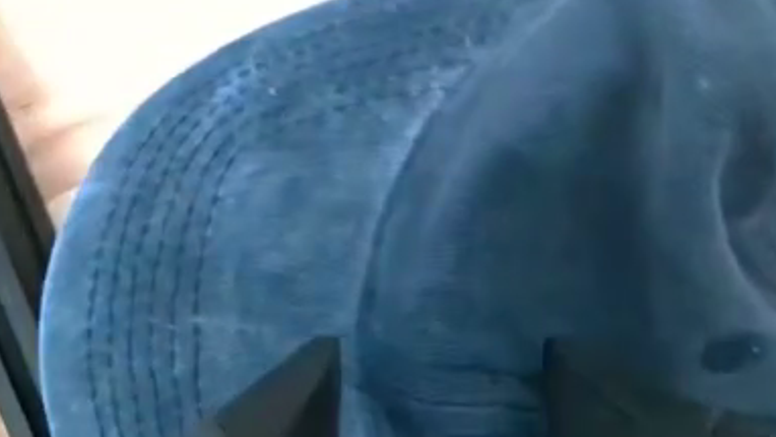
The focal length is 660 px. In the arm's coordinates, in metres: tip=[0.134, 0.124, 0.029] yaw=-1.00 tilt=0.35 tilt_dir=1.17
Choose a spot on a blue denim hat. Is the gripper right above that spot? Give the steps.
Blue denim hat: at (567, 139)
Going straight down, the gripper lands at: (446, 368)
Gap right in the picture ≈ 0.019 m
Gap up in the picture ≈ 0.038 m
Picture right, in the arm's axes = (cos(yaw), sin(yaw)) = (cos(-1.00), sin(-1.00)) = (0.540, -0.841)
Picture up, in the arm's axes = (-sin(yaw), cos(yaw)) = (0.841, 0.540)
Move = gap right × picture right + gap up × picture up = 0.019 × (0.540, -0.841) + 0.038 × (0.841, 0.540) = (0.042, 0.005) m
Goal = tip + move = (0.134, 0.124) + (0.042, 0.005) = (0.176, 0.129) m
Distance to move = √(0.042² + 0.005²) = 0.042 m
Lined up (within 0.02 m)? 0.042 ≥ 0.02, so no
